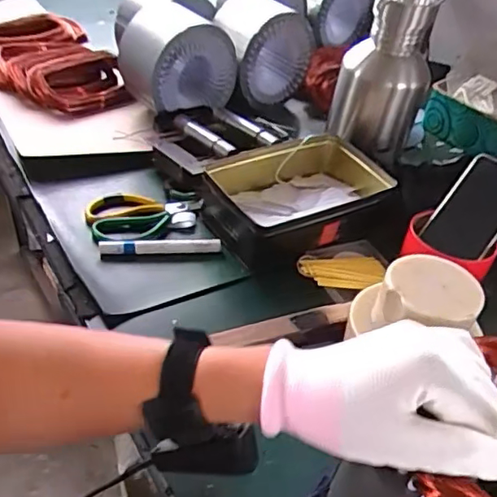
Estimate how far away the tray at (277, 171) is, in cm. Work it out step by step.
Opposite edges: (213, 233), (384, 169)
Physical size ≈ 23.4 cm
Size in the image = √((384 − 213)² + (233 − 169)²) = 183 px
Focal length ≈ 560 px
Depth = focal length × physical size / size in the image = 560 × 23.4 / 183 = 71.6 cm
